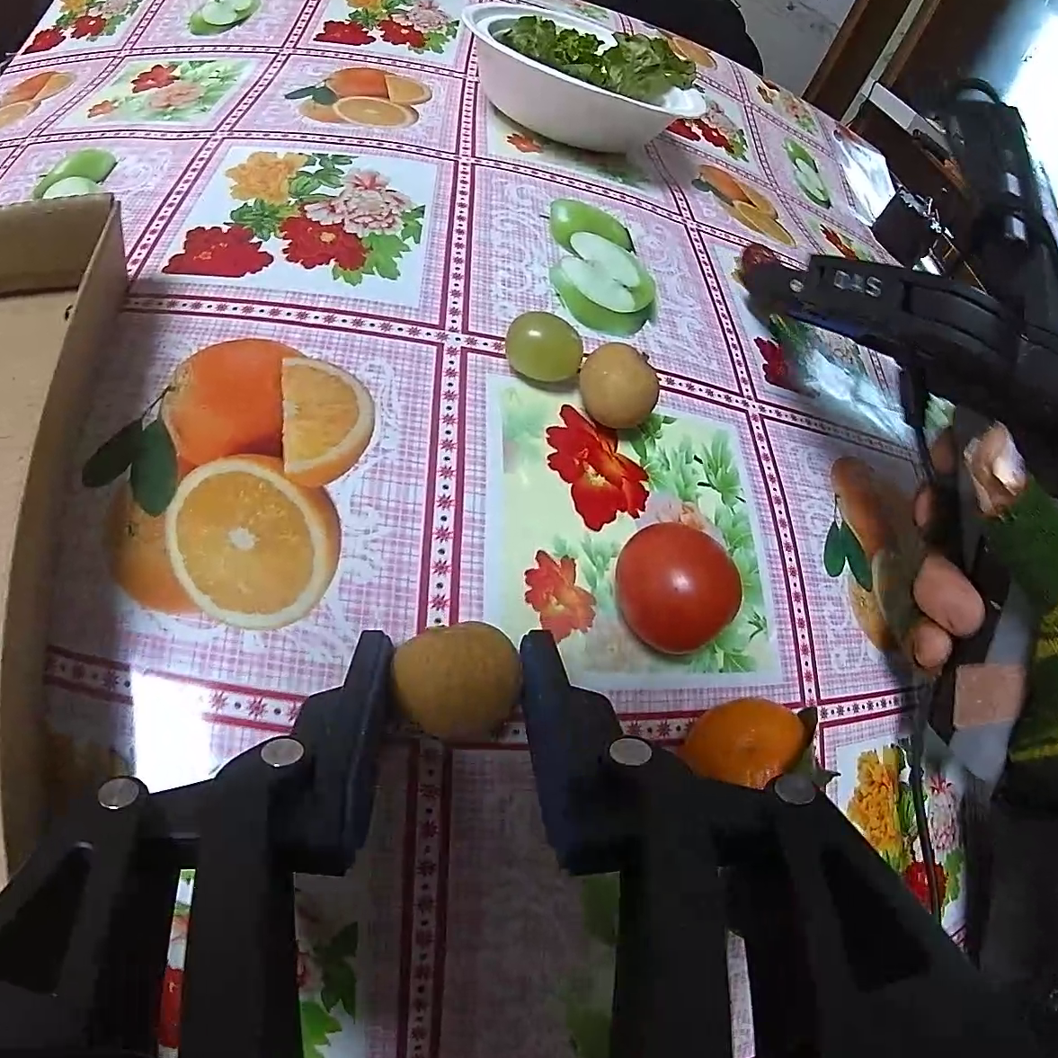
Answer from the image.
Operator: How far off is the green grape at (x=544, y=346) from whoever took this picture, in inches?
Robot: The estimated depth of the green grape at (x=544, y=346) from the camera is 6.5 inches.
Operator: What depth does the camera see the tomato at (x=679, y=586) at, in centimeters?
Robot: From where the picture was taken, the tomato at (x=679, y=586) is about 12.7 centimeters away.
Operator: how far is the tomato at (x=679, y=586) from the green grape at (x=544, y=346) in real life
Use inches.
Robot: The Euclidean distance from the green grape at (x=544, y=346) to the tomato at (x=679, y=586) measures 3.3 inches.
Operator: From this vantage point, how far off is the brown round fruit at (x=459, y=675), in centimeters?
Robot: Looking through the camera, the brown round fruit at (x=459, y=675) is about 10.9 centimeters away.
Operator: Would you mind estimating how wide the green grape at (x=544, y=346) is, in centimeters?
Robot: The green grape at (x=544, y=346) has a width of 2.5 centimeters.
